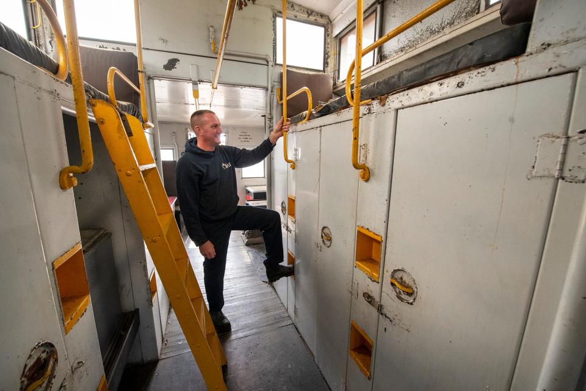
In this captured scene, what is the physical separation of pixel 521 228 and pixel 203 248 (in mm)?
2292

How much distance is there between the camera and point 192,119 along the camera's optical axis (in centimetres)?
254

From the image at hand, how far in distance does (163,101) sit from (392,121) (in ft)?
15.3

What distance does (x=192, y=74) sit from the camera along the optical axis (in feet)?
9.95

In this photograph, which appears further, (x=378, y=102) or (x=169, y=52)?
(x=169, y=52)

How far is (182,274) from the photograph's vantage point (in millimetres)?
1697

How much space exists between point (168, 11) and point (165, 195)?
2567mm

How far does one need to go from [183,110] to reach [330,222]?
16.8 feet

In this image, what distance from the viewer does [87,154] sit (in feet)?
3.26

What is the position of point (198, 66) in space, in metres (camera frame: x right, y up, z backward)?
(-1.25, 1.71, -3.06)

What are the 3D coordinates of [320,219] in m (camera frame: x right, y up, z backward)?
(0.24, -0.21, -2.05)

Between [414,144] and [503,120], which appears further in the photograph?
[414,144]

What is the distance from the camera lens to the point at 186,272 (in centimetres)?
178

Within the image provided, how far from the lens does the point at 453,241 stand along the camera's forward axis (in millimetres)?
976

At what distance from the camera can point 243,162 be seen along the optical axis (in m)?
2.83

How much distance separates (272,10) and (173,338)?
4.50 m

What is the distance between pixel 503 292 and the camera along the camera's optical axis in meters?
0.82

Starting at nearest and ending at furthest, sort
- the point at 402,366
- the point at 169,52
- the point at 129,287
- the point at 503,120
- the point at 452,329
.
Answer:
the point at 503,120, the point at 452,329, the point at 402,366, the point at 129,287, the point at 169,52

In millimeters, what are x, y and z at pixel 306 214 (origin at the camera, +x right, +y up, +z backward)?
(132, -193, -2322)

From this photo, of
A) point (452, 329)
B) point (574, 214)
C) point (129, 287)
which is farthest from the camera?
point (129, 287)

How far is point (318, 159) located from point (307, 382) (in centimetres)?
204

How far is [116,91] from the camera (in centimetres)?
280

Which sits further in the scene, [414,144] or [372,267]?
[372,267]
